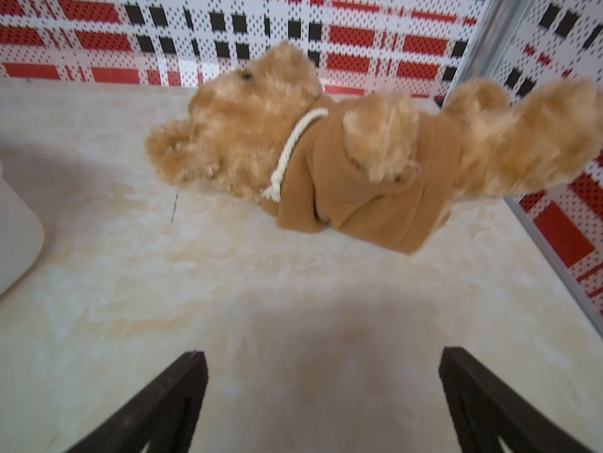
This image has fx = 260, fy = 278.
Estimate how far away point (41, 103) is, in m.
0.335
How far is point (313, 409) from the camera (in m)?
0.159
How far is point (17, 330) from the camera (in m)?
0.168
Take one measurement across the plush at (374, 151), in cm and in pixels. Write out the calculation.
Actual size: about 30.5 cm
Edge pixels: (161, 125), (577, 176)
Size in pixels = sqrt((577 - 161)^2 + (176 - 125)^2) = 419 px
